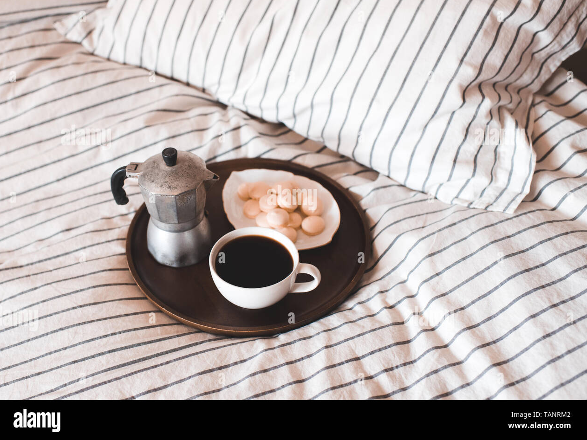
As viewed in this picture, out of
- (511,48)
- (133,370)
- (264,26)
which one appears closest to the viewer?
(133,370)

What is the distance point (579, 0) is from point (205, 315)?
70 centimetres

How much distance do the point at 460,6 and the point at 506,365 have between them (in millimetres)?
484

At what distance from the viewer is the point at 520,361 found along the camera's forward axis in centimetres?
49

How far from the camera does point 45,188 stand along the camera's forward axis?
0.74m

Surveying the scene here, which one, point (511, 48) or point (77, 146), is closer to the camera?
point (511, 48)

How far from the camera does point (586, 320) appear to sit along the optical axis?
0.50 m

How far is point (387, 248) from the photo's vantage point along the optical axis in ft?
2.13

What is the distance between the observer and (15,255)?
25.4 inches

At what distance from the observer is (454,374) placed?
1.66 ft

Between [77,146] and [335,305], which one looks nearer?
[335,305]

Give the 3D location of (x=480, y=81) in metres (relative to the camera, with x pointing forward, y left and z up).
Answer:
(0.65, -0.28, 0.21)

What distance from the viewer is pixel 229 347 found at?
0.54 m

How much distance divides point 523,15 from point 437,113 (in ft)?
0.57

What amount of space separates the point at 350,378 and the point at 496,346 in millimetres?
174

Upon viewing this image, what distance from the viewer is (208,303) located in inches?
22.8

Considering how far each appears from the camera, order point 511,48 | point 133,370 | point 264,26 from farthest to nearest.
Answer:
point 264,26, point 511,48, point 133,370

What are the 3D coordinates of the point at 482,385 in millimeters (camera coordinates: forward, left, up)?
(492, -212, -186)

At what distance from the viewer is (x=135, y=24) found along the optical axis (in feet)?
2.77

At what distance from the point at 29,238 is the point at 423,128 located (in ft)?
2.06

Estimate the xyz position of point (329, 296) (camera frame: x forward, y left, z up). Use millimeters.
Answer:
(596, -49, -104)

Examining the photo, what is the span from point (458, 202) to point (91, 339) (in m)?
0.55
